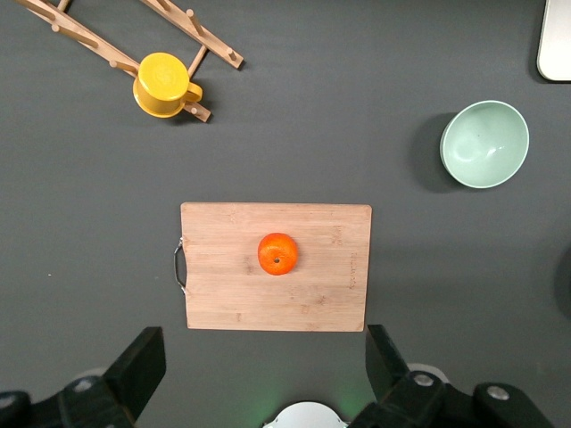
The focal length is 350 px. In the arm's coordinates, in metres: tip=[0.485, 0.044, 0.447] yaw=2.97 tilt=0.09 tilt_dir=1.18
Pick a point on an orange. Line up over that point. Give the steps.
Orange: at (277, 249)
Going straight down, the gripper lands at: (287, 208)
Error right in the image ≈ -0.016 m
Error up in the image ≈ -0.058 m
Image right, in the arm's axes = (cos(yaw), sin(yaw)) = (cos(2.97), sin(2.97)) = (-0.985, 0.171)
Image up, in the arm's axes = (-sin(yaw), cos(yaw)) = (-0.171, -0.985)
Move = error right * image right + error up * image up = -0.016 * (-0.985, 0.171) + (-0.058) * (-0.171, -0.985) = (0.026, 0.054) m
Goal = tip + move = (0.485, 0.044) + (0.026, 0.054) = (0.511, 0.098) m
Distance to move = sqrt(0.026^2 + 0.054^2) = 0.060 m
Lined up before moving (within 0.02 m)? 0.060 >= 0.02, so no
